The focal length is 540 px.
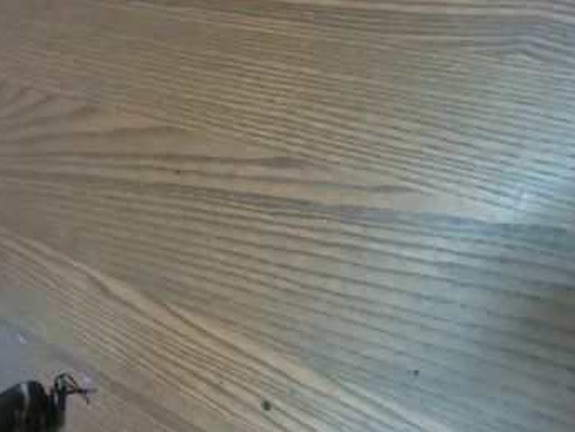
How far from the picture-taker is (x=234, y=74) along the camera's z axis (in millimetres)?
361

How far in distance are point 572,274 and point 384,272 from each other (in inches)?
3.91

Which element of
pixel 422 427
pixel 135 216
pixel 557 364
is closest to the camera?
pixel 557 364

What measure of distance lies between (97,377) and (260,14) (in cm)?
29.1

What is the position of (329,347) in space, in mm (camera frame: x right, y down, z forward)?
(26, 79, 324)

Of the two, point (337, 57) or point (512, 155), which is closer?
point (512, 155)

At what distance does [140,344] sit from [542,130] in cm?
30.3

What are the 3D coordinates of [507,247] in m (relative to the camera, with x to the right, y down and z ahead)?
(0.115, 0.016, 0.272)

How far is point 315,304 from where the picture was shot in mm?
329

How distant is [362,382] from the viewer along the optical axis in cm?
31.3

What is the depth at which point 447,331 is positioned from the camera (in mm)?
288

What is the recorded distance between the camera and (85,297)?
0.43m

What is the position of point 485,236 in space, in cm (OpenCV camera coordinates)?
(10.5, 1.1, 27.7)

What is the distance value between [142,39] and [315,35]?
0.472 feet

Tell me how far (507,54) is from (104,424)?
37.8cm

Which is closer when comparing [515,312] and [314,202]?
[515,312]

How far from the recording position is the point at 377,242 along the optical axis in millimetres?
309

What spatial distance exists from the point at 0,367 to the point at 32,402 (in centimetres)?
45.4

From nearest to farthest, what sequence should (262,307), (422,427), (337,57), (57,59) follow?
(422,427)
(337,57)
(262,307)
(57,59)

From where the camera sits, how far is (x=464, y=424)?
0.926ft

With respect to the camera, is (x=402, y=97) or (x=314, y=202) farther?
(x=314, y=202)

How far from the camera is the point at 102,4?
16.73 inches

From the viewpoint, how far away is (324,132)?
327mm
